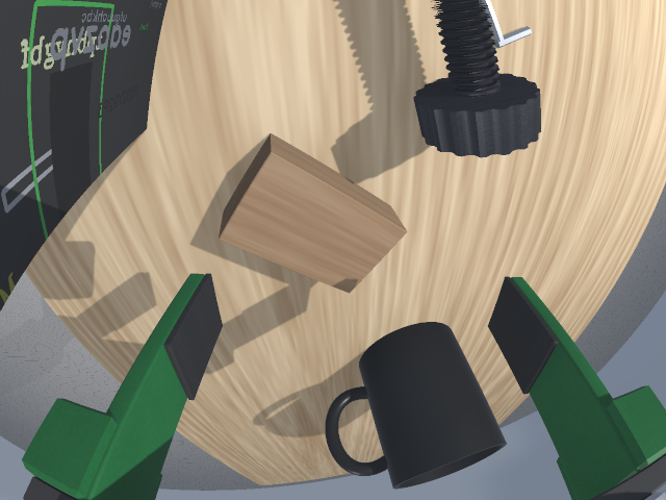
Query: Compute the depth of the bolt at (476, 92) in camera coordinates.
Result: About 3.5 in.
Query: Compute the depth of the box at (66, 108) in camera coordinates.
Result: About 1.8 in.
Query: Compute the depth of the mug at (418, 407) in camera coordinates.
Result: About 6.8 in.
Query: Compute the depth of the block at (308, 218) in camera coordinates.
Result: About 4.7 in.
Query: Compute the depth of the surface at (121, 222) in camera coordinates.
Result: About 5.0 in.
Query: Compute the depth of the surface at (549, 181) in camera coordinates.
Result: About 6.3 in.
